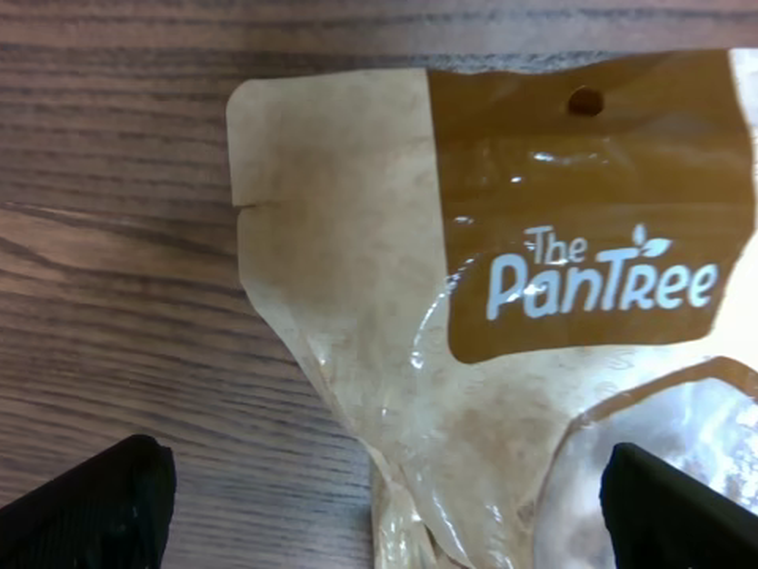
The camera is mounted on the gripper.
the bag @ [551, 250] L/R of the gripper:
right
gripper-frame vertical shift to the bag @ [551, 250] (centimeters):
up: 3.6
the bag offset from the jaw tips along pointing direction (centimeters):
1.8
